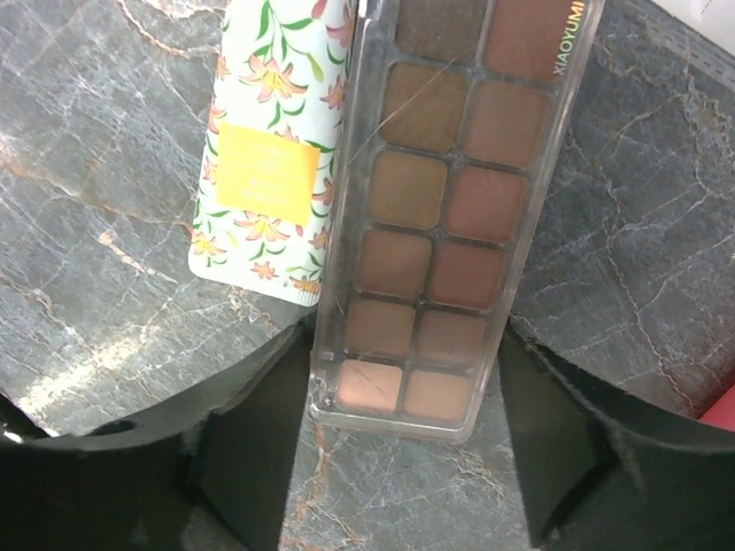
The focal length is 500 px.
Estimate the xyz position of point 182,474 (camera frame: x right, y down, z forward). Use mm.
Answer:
(-24, 26, 66)

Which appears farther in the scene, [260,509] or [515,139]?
[515,139]

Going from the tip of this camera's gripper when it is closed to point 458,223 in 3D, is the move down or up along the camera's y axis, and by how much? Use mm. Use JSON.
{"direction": "up", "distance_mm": 31}

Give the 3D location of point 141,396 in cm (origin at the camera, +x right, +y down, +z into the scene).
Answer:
(-7.4, 4.0, 16.9)

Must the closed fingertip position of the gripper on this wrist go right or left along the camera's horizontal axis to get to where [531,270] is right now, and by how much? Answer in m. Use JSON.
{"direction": "right", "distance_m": 0.037}

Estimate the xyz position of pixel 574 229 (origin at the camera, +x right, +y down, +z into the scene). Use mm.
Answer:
(58, -13, 135)

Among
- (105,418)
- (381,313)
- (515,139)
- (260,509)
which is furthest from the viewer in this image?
(105,418)

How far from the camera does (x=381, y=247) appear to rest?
0.442 ft

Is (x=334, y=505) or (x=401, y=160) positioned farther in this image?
(x=334, y=505)

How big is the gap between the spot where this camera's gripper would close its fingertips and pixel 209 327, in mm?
60

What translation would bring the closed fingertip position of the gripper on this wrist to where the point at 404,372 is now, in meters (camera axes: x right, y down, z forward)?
(0.001, 0.013, 0.003)

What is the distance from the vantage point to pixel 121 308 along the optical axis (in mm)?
156

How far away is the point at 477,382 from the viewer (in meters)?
0.153

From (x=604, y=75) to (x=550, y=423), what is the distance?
3.38 inches

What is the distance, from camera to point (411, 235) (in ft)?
0.436

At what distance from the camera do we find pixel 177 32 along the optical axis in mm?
123

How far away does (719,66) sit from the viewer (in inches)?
4.52

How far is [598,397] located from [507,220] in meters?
0.057

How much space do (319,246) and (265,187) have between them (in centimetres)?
2.1

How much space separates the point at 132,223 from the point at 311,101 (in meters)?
0.066

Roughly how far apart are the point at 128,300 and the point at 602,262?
141 mm

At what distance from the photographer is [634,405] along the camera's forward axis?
0.082 metres

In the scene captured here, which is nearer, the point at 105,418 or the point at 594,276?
the point at 594,276

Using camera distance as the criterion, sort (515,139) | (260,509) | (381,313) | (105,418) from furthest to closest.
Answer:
(105,418), (381,313), (515,139), (260,509)

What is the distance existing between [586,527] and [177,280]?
4.87 inches

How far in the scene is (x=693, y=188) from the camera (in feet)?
0.419

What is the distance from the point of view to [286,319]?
0.153 meters
